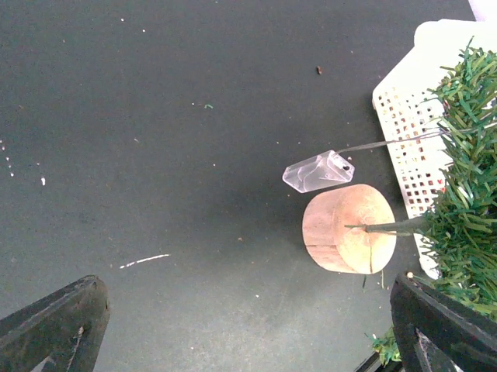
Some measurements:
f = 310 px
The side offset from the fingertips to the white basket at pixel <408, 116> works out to 19.0 cm to the right.
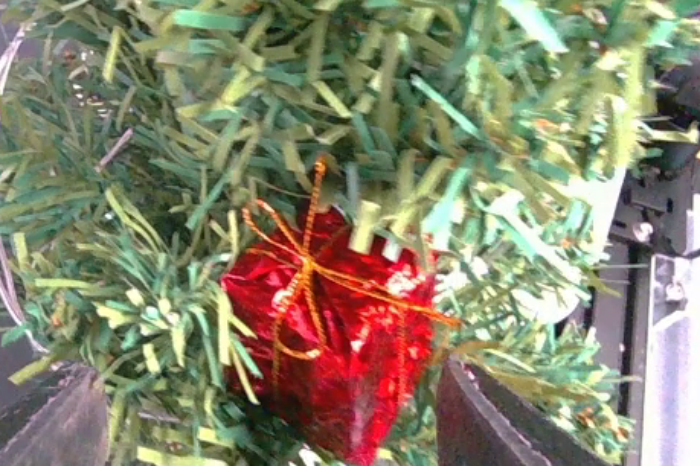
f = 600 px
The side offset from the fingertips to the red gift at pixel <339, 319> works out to 1.1 cm to the right.
